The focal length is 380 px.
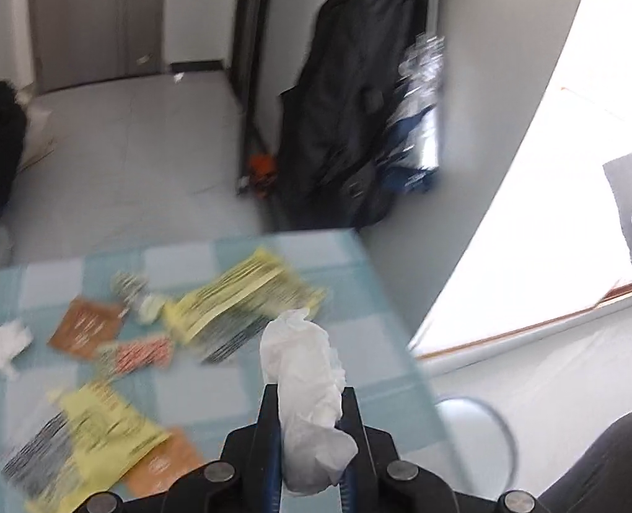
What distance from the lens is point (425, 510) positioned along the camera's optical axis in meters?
0.06

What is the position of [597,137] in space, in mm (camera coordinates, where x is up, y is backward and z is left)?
(183, -414, -395)

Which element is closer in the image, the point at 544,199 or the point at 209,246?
the point at 209,246

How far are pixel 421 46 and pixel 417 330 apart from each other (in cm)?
44.8

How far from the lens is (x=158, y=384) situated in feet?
0.95

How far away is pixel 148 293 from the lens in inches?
13.90

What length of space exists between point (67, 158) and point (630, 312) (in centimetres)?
244.6

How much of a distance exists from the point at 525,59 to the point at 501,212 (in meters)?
0.20

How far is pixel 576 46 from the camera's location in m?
0.29

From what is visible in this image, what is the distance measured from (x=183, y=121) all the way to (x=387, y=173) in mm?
1366

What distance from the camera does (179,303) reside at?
34.4cm

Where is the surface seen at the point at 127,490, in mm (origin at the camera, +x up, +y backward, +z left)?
(-169, -219, 140)

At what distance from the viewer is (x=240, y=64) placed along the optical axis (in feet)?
6.51

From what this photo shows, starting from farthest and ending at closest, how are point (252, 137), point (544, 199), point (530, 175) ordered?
point (252, 137)
point (544, 199)
point (530, 175)

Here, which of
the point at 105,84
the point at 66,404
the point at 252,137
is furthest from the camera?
the point at 105,84

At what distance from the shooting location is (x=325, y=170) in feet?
1.84

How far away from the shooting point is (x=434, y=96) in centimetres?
47.1

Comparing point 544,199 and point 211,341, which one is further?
point 544,199

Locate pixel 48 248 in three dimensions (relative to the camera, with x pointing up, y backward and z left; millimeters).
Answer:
(50, -921, 780)

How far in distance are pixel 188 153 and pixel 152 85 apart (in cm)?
93.6

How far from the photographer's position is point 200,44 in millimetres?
2084

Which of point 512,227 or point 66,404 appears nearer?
point 66,404

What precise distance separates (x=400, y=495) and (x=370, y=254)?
68.6 cm
